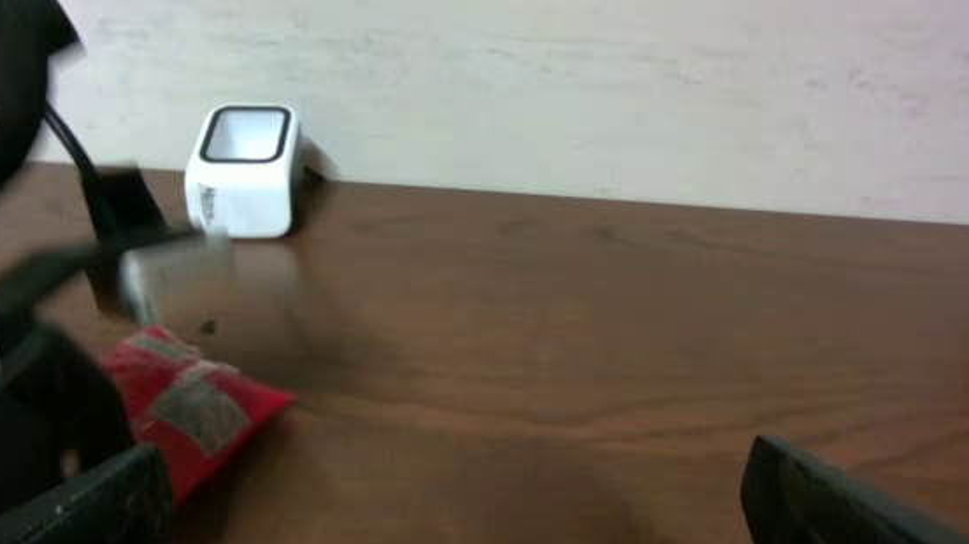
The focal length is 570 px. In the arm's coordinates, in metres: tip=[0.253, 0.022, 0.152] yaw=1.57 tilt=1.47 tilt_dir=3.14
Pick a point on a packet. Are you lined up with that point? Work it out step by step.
Packet: pixel (192, 409)
Spot straight below the gripper: below the picture
Gap right in the picture ~ -0.128 m
Gap up in the picture ~ 0.152 m
Picture right, in the arm's axes = (cos(yaw), sin(yaw)) = (cos(1.57), sin(1.57)) = (0.001, 1.000)
Picture up, in the arm's axes = (-sin(yaw), cos(yaw)) = (-1.000, 0.001)
Move = gap right * picture right + gap up * picture up = -0.128 * (0.001, 1.000) + 0.152 * (-1.000, 0.001) = (-0.152, -0.128) m
New position = tip + move = (0.253, 0.022) + (-0.152, -0.128) = (0.101, -0.106) m
Length of the move = sqrt((-0.152)**2 + (-0.128)**2) = 0.199 m
Lined up (within 0.02 m)? 0.199 >= 0.02, so no
